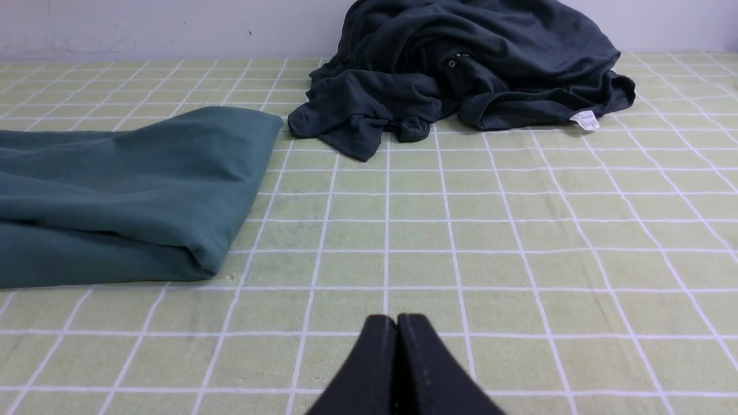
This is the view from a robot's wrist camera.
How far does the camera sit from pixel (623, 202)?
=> I'd estimate 0.418 m.
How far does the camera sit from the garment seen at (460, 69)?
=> I'd estimate 0.513 m.
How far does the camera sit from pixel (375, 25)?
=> I'd estimate 0.544 m.
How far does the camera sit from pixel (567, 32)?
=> I'd estimate 0.557 m.
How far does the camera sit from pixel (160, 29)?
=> I'd estimate 0.715 m.
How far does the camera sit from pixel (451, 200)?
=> I'd estimate 0.425 m.
